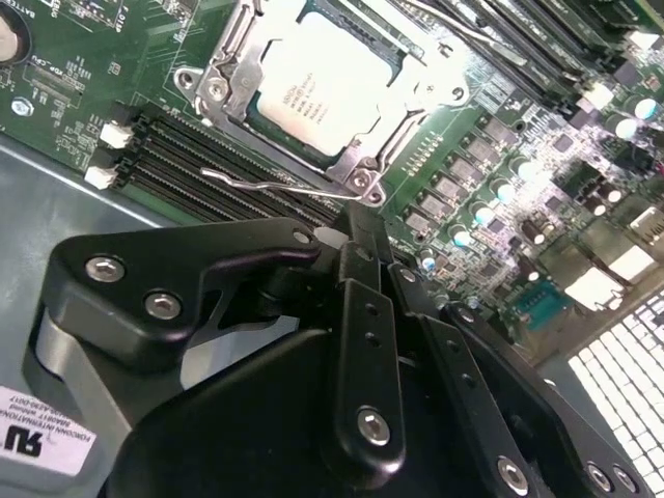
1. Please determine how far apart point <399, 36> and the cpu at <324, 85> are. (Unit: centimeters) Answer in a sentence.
Between point <399, 36> and the cpu at <324, 85>, the distance is 3.4cm.
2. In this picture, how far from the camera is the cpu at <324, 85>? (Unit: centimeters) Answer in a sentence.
The cpu at <324, 85> is at a depth of 16.0cm.
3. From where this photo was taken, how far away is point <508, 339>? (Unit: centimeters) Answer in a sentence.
The estimated depth of point <508, 339> from the camera is 21.5cm.
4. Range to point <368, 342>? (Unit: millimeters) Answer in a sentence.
The distance between the lens and point <368, 342> is 81mm.
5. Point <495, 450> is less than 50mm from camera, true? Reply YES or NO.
NO
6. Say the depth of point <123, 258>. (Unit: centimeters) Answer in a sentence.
Relative to the camera, point <123, 258> sits at a depth of 7.5cm.
